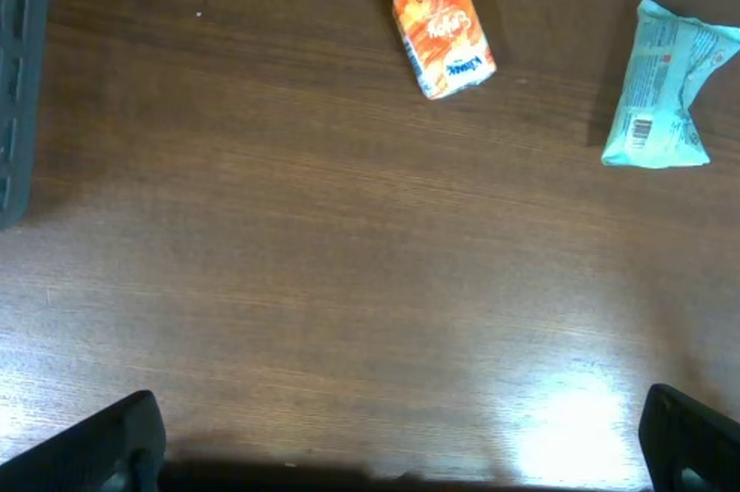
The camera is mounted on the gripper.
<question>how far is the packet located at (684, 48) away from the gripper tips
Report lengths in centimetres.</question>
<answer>38.7</answer>
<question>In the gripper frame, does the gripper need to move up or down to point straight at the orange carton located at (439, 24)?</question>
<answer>up</answer>
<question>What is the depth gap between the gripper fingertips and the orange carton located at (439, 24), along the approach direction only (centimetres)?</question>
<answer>30.4</answer>
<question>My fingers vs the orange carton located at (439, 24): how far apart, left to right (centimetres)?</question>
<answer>right by 2.4</answer>
